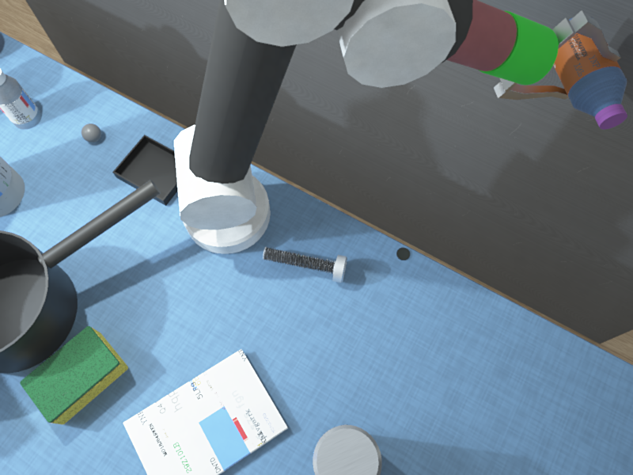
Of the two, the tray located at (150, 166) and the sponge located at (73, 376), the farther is the tray.
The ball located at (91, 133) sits 32.8 inches from the camera.
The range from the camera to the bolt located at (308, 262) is 29.4 inches.
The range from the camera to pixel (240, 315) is 29.3 inches.
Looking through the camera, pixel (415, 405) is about 27.4 inches away.
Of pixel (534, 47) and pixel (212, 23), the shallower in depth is pixel (534, 47).
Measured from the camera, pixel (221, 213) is 26.8 inches away.
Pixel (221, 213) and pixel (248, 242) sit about 3.8 inches from each other.
